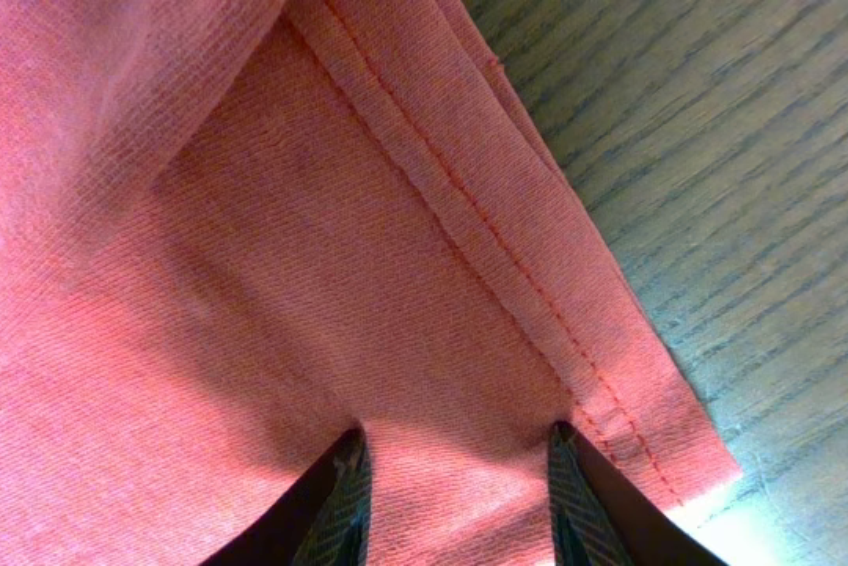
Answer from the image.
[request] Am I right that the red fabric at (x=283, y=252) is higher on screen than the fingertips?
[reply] yes
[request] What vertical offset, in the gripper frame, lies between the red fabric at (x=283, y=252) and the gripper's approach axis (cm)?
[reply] 4.2 up
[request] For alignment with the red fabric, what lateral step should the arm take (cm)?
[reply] 2.7 to the left
